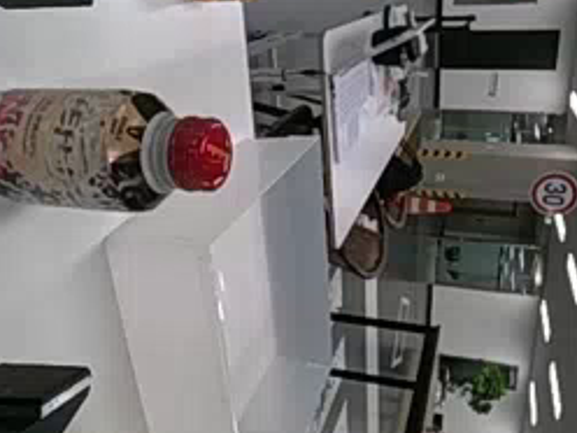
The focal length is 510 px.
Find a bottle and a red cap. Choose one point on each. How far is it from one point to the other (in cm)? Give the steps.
Bottle: pixel (77, 147), depth ~ 23.9 cm
Red cap: pixel (201, 145), depth ~ 24.4 cm
Gap across the image ~ 5.8 cm
Depth gap = 24.4 - 23.9 = 0.5 cm
Total distance = sqrt(gap across the image**2 + depth gap**2) = sqrt(5.8**2 + 0.5**2) = 5.8 cm
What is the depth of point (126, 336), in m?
0.402
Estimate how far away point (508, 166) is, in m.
8.343
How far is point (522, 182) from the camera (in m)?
8.356
